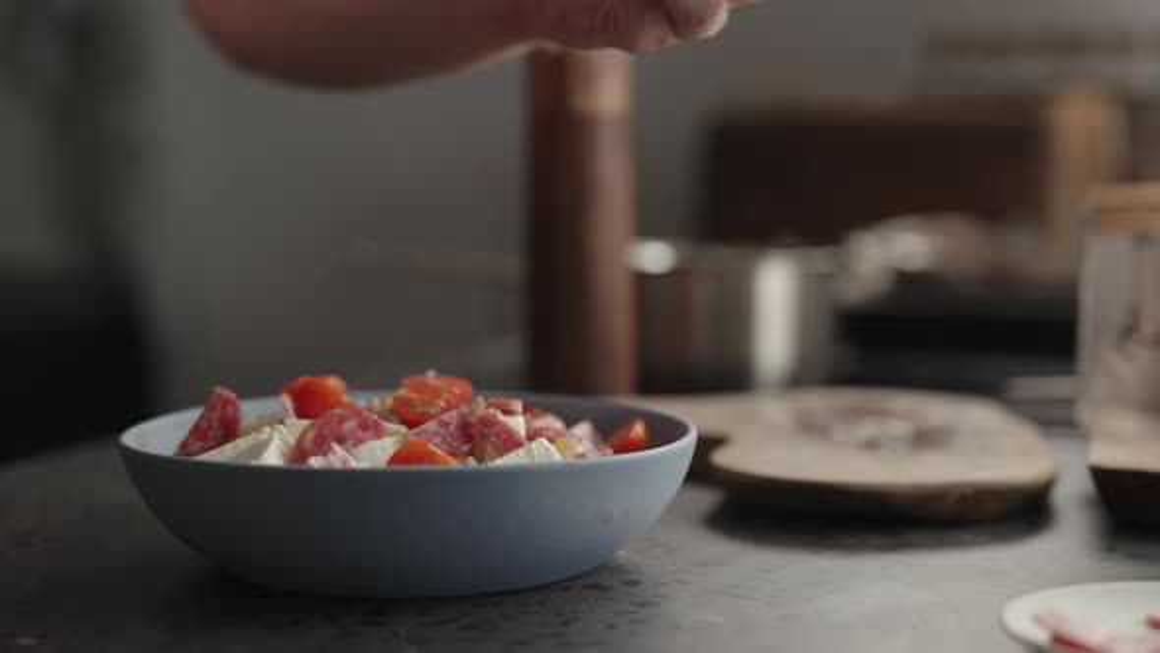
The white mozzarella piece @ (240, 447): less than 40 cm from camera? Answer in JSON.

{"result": false}

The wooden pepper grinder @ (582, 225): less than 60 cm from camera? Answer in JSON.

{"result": false}

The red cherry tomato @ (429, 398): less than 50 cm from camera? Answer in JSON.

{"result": false}

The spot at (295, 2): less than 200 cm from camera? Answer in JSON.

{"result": true}

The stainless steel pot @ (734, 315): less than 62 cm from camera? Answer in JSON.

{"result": false}

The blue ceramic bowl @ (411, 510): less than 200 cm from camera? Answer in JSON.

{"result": true}

